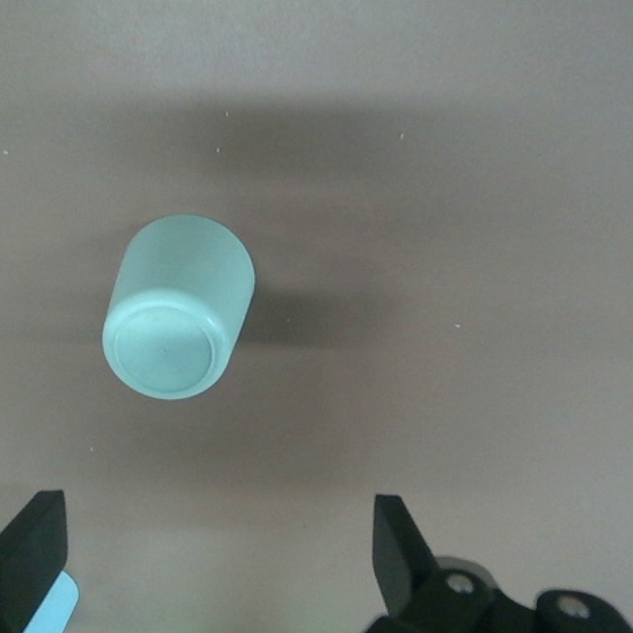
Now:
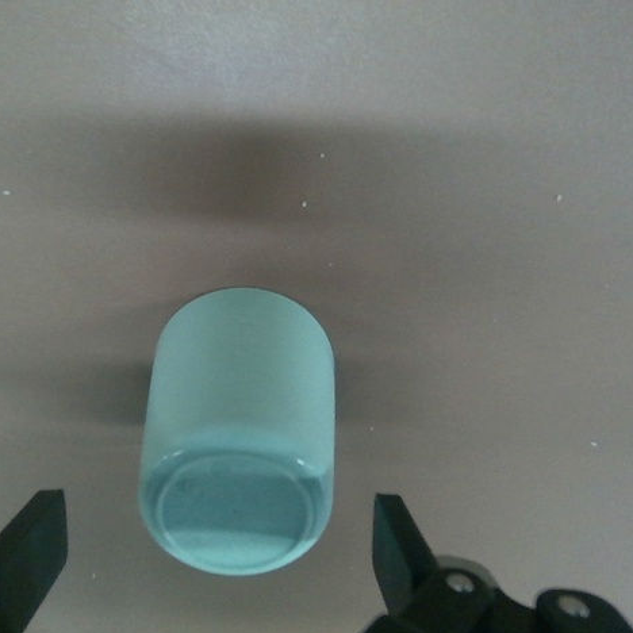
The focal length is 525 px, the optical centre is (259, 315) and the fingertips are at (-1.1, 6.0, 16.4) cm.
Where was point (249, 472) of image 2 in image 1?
[174, 324]
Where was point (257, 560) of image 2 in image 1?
[182, 386]
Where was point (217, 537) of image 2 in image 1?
[155, 369]
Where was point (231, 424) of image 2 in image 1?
[161, 293]
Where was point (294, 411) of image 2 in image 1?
[209, 290]
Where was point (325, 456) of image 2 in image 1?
[230, 320]
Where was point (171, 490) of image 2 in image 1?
[121, 336]
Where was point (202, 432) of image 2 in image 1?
[141, 294]
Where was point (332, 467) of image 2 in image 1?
[236, 331]
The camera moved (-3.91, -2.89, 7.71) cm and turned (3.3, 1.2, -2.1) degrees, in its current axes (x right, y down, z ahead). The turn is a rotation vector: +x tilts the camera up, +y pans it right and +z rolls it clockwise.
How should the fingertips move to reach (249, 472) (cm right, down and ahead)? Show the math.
Match in image 1: (174, 324)
Lens distortion: small
With the camera's turn undone = (174, 324) rotated by (-3.3, -1.2, 2.1) degrees = (162, 351)
Parallax in y = 351 − 472 = -121 px
Pixels from centre = 351 − 315 = 36 px
Depth = (focal length × move down − pixels from centre × move ahead) / parallax = (525 × (-2.89) − 36 × 7.71) / (-121) = (-1517.25 − 277.56) / (-121) = -1794.81 / (-121) = 14.8 cm
Right of the camera = (x − centre x) × depth / focal length = (249 − 259) × 14.8 / 525 = -0.3 cm
Down from the camera = (y − centre y) × depth / focal length = (472 − 315) × 14.8 / 525 = 4.4 cm
From the fingertips = (right, down, depth) − fingertips = (-0.3, 4.4, 14.8) − (-1.1, 6.0, 16.4) = (0.8, -1.6, -1.6) cm
Is that point where the fingertips would close? maybe
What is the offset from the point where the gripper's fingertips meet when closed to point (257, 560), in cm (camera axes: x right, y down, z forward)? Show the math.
Match in image 1: (182, 386)
Lens distortion: small
With the camera's turn undone = (182, 386) rotated by (-3.3, -1.2, 2.1) degrees = (167, 414)
Parallax in y = 414 − 560 = -146 px
Pixels from centre = 414 − 315 = 99 px
Depth = (focal length × move down − pixels from centre × move ahead) / parallax = (525 × (-2.89) − 99 × 7.71) / (-146) = (-1517.25 − 763.29) / (-146) = -2280.54 / (-146) = 15.6 cm
Right of the camera = (x − centre x) × depth / focal length = (257 − 259) × 15.6 / 525 = -0.1 cm
Down from the camera = (y − centre y) × depth / focal length = (560 − 315) × 15.6 / 525 = 7.3 cm
From the fingertips = (right, down, depth) − fingertips = (-0.1, 7.3, 15.6) − (-1.1, 6.0, 16.4) = (1.0, 1.3, -0.8) cm
Is that point where the fingertips would close? maybe
